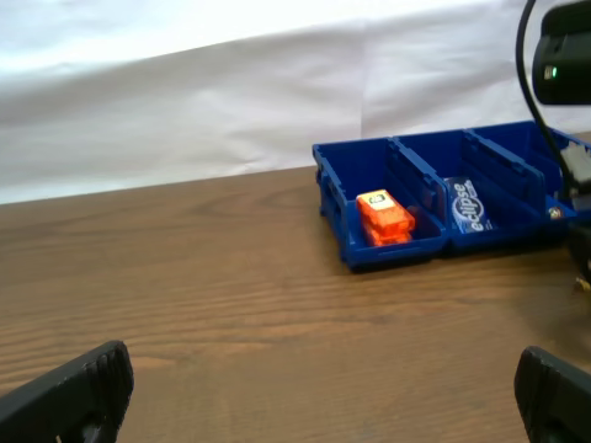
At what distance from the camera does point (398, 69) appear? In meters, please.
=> Roughly 0.572 meters.
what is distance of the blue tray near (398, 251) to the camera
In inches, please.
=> Roughly 14.8 inches.
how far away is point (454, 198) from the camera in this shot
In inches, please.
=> Roughly 16.4 inches.
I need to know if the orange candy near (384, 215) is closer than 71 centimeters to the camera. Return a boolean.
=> True
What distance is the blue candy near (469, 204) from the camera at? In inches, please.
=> Roughly 16.2 inches.
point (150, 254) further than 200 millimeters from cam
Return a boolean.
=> True
